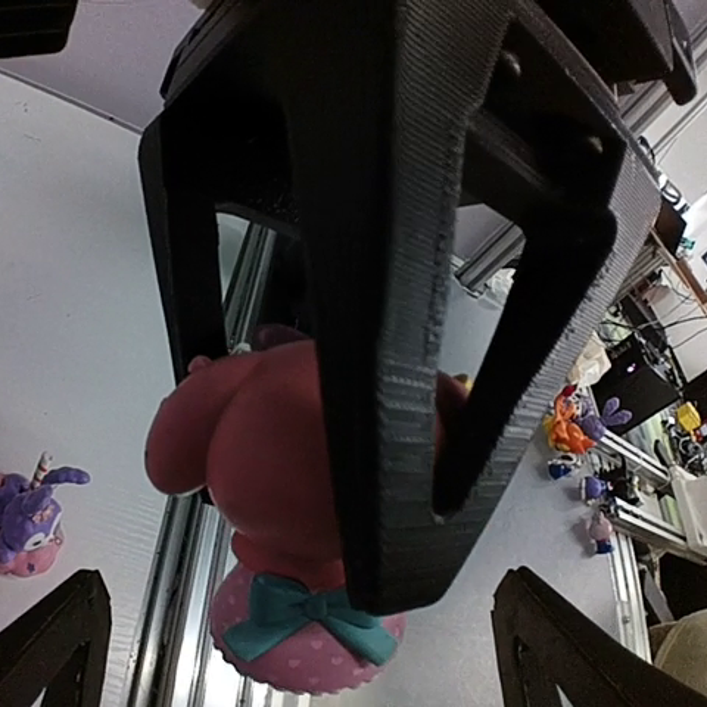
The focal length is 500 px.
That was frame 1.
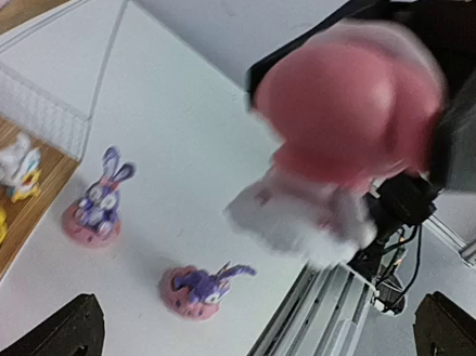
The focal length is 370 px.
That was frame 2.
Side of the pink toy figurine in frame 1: left.
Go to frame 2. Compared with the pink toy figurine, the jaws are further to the left in the image.
